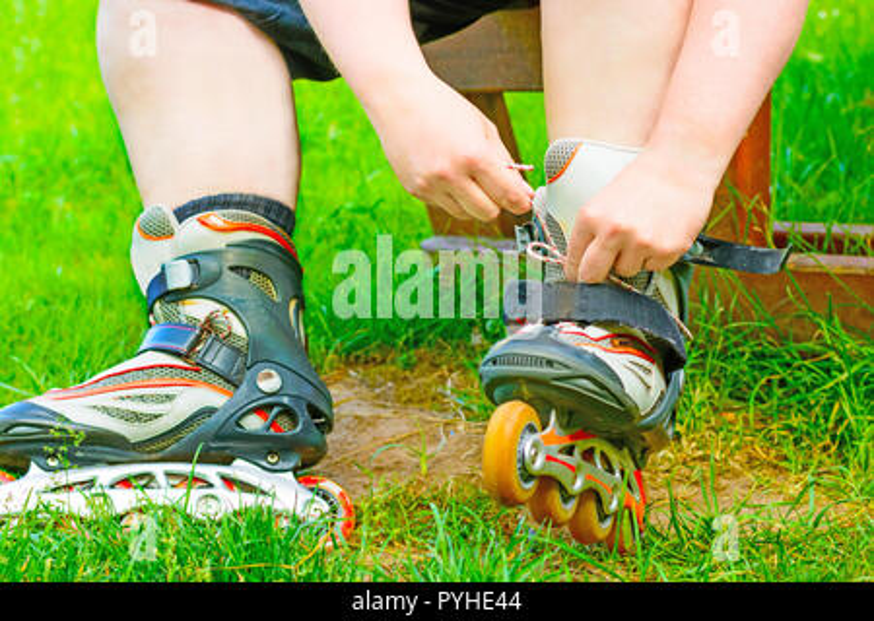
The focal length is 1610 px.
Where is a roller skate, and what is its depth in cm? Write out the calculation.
Pixel: (589, 365)
Endpoints: (573, 536), (620, 148)
Span in pixels = sqrt((620 - 573)^2 + (536 - 148)^2) = 391 px
Actual span: about 33.0 cm
Distance from the camera = focal length * actual span / span in pixels = 1610 * 33.0 / 391 = 135.9 cm
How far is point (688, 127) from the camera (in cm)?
129.7
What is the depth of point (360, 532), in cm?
144.0
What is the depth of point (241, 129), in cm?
150.6
